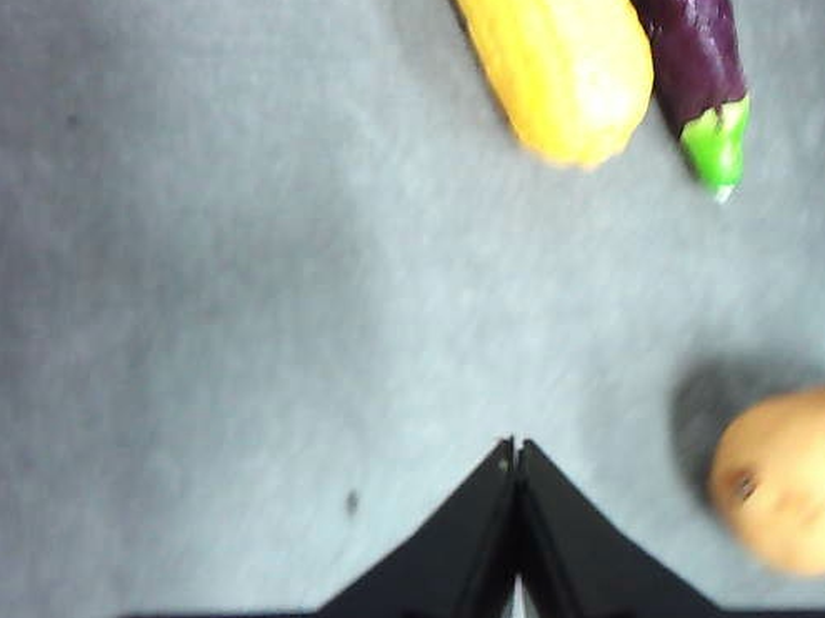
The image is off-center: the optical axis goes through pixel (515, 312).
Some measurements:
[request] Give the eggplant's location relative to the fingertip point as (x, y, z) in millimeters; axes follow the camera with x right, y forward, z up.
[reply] 52, 110, 123
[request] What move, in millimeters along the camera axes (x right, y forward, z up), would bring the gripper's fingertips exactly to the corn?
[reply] 6, 75, 105
